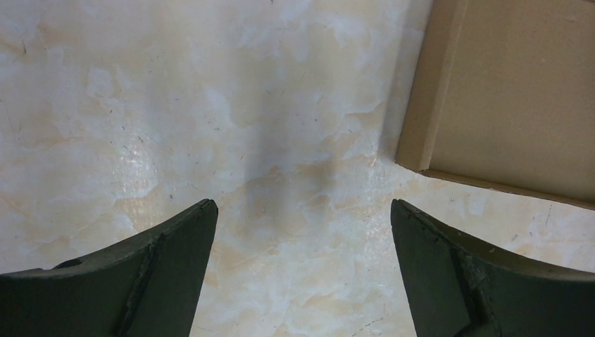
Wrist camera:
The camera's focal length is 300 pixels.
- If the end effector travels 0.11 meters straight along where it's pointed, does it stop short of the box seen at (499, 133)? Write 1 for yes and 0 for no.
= 0
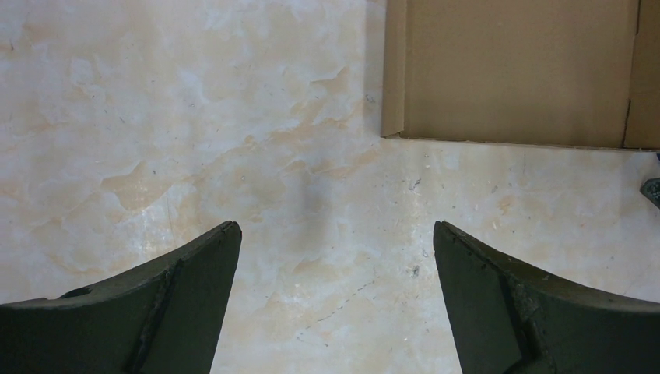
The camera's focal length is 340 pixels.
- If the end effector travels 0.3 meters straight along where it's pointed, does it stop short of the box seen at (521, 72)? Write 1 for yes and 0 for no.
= 0
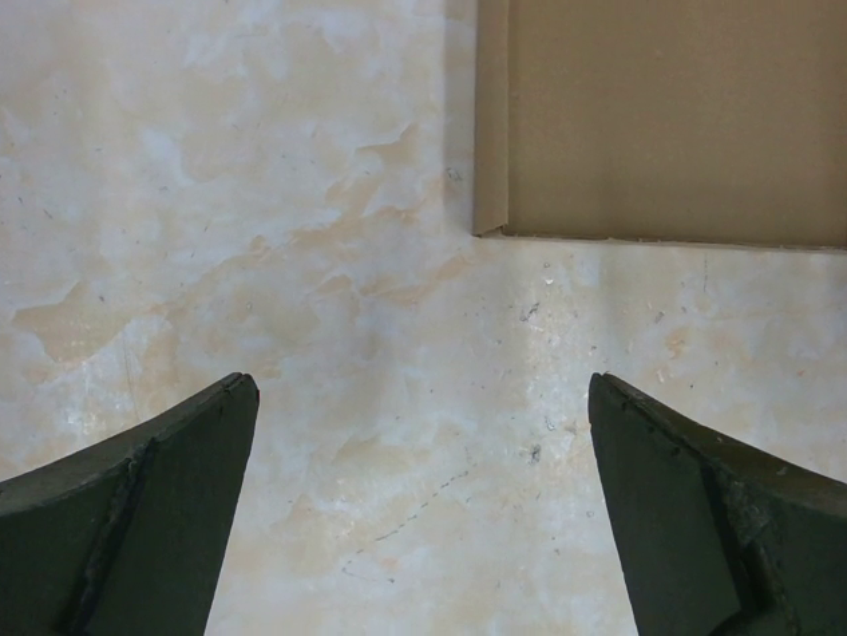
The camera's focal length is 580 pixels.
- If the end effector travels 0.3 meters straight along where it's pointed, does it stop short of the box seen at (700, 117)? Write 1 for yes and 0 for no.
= 0
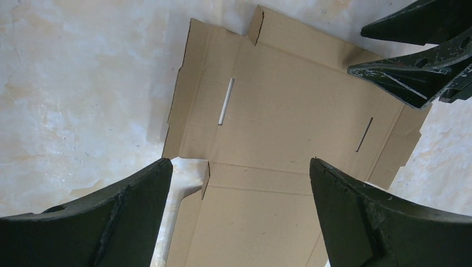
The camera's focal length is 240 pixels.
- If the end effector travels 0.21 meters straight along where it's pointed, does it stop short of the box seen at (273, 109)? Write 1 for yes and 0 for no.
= 0
